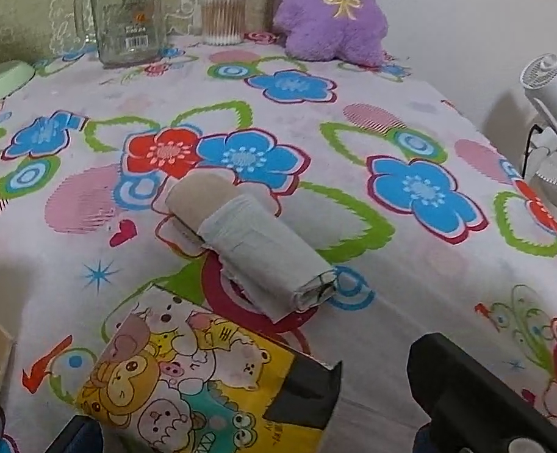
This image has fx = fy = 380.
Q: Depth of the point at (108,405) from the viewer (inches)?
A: about 3.6in
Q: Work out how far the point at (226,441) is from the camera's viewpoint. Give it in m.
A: about 0.087m
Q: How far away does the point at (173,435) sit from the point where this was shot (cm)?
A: about 8.8cm
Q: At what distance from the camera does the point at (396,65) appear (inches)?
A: about 17.6in
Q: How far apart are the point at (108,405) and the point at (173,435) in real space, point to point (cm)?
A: about 2.2cm
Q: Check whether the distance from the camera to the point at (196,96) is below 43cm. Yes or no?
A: yes
